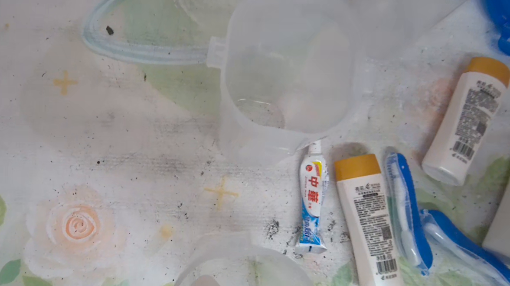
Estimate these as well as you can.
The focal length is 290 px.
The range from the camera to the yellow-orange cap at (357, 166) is 26.6 centimetres.
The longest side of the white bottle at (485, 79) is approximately 12.1 centimetres.
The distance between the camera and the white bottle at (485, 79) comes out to 27.4 centimetres.
